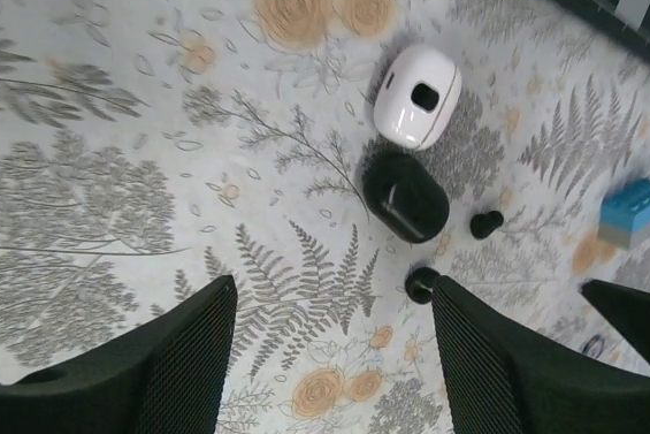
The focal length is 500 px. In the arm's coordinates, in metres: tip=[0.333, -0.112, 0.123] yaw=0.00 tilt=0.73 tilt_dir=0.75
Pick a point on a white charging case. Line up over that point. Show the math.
White charging case: at (421, 81)
Spot straight below the gripper: (210, 180)
Offset right in the image ≈ 0.107 m
Offset up in the image ≈ 0.042 m
Image right, in the arm's axes = (cos(yaw), sin(yaw)) = (cos(0.00), sin(0.00)) = (1.000, 0.000)
Image up, in the arm's axes = (-sin(yaw), cos(yaw)) = (0.000, 1.000)
Move = offset right × image right + offset up × image up = 0.107 × (1.000, 0.000) + 0.042 × (0.000, 1.000) = (0.107, 0.042) m
Target = tip + move = (0.333, -0.112) + (0.107, 0.042) = (0.440, -0.070) m
Distance to move = √(0.107² + 0.042²) = 0.115 m
Lined up to begin with (within 0.02 m)? 0.115 ≥ 0.02, so no
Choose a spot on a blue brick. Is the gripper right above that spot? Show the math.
Blue brick: at (641, 202)
Spot straight below the gripper: (210, 180)
Offset right in the image ≈ 0.372 m
Offset up in the image ≈ -0.079 m
Image right, in the arm's axes = (cos(yaw), sin(yaw)) = (cos(0.00), sin(0.00)) = (1.000, 0.000)
Image up, in the arm's axes = (-sin(yaw), cos(yaw)) = (0.000, 1.000)
Move = offset right × image right + offset up × image up = 0.372 × (1.000, 0.000) + (-0.079) × (0.000, 1.000) = (0.372, -0.079) m
Target = tip + move = (0.333, -0.112) + (0.372, -0.079) = (0.705, -0.191) m
Distance to move = √(0.372² + (-0.079)²) = 0.380 m
Lined up (within 0.02 m)? 0.380 ≥ 0.02, so no
